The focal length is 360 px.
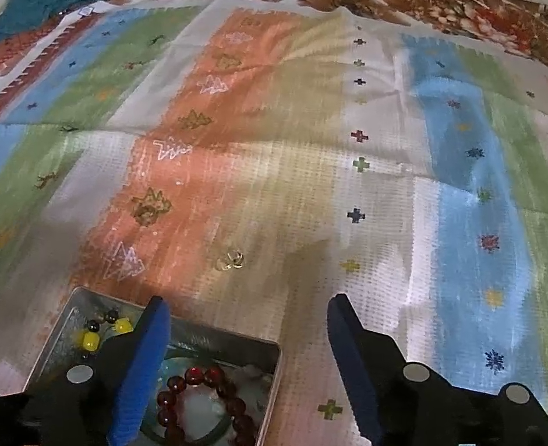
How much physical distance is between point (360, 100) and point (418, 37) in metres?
0.279

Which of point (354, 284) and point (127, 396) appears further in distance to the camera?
point (354, 284)

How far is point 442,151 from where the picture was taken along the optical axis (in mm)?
374

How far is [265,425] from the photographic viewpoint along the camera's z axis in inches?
6.45

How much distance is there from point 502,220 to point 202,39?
0.492m

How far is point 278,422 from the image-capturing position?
0.698ft

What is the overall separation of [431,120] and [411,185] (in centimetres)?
13.6

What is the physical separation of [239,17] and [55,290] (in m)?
0.533

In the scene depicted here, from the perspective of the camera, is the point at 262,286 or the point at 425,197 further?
the point at 425,197

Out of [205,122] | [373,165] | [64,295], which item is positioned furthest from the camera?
[205,122]

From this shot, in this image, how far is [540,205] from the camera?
1.104 feet

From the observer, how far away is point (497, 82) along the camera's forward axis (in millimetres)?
489

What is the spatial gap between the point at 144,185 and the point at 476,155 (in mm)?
369

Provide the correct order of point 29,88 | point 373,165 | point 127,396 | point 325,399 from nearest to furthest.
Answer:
1. point 127,396
2. point 325,399
3. point 373,165
4. point 29,88

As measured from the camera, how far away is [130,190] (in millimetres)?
334

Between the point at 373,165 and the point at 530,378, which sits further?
the point at 373,165

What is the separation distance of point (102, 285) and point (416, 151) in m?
0.344

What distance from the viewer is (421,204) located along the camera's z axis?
32.1 cm

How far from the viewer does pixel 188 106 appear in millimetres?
413

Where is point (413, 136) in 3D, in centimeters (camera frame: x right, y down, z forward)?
(16.3, -10.0, 38.7)

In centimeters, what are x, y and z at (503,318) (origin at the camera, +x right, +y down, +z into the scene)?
(20.4, 8.4, 26.2)

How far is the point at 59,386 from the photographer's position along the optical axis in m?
0.069

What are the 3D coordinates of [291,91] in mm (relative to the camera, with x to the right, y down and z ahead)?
(23, -165, 430)
